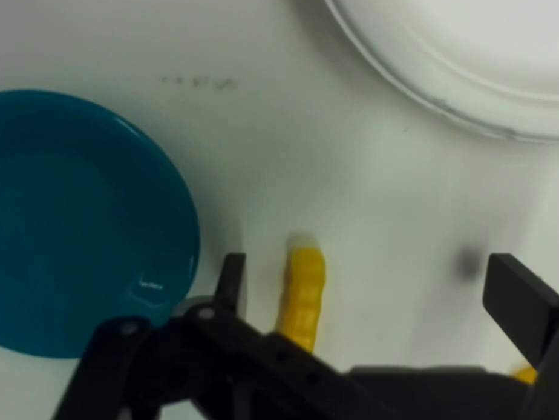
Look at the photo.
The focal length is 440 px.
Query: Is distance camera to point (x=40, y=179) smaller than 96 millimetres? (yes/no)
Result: no
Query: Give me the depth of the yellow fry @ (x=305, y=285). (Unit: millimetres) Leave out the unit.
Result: 161
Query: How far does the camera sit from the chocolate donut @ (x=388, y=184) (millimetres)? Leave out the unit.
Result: chocolate donut not found
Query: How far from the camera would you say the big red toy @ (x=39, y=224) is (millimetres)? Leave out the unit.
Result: not in frame
